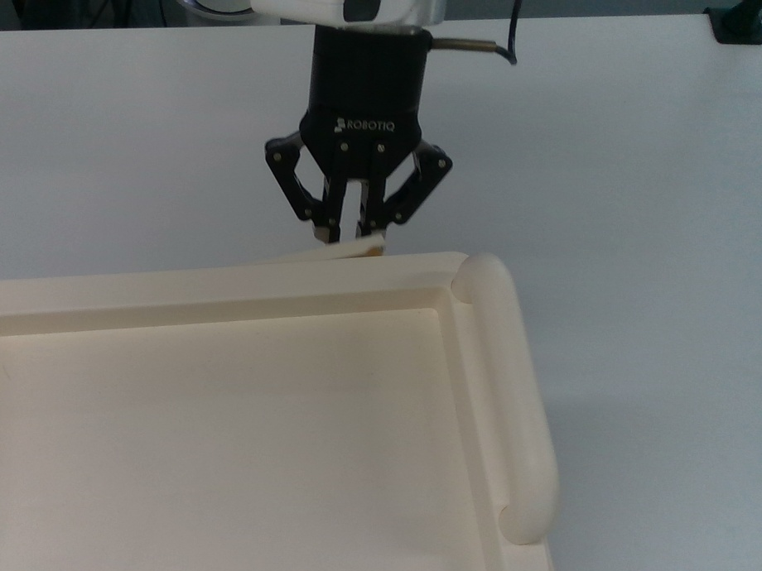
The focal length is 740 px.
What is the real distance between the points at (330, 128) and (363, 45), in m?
0.065
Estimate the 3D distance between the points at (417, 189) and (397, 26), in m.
0.116
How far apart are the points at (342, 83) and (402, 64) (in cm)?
3.8
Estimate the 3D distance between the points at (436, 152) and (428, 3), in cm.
10.8
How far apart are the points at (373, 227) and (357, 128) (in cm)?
7.4
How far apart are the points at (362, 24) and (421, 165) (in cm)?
11.0
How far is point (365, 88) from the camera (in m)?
0.461
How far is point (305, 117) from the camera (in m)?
0.509
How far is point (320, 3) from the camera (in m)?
0.397
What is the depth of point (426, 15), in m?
0.444
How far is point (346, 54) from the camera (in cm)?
45.5
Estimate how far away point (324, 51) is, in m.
0.465
